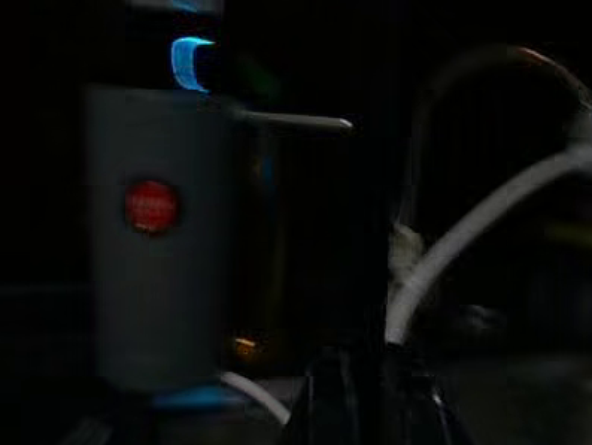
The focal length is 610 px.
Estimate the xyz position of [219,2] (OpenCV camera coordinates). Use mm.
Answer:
(-67, -195, 555)

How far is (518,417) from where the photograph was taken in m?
0.512

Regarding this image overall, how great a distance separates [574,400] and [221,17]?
18.26 inches

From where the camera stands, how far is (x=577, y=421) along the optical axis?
525 mm

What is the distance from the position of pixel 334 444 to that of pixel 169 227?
0.324 meters

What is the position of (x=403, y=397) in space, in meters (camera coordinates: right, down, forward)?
(0.015, 0.025, 0.087)

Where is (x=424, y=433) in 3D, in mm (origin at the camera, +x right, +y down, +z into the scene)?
(17, 28, 80)

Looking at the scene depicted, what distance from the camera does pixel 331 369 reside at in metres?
0.097

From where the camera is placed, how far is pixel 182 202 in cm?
39.4

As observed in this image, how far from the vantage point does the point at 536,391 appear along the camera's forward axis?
51.6cm

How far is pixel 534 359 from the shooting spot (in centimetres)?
52.1

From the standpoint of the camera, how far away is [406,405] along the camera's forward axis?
85 mm

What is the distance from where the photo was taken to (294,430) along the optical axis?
86mm

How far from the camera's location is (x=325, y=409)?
0.291ft
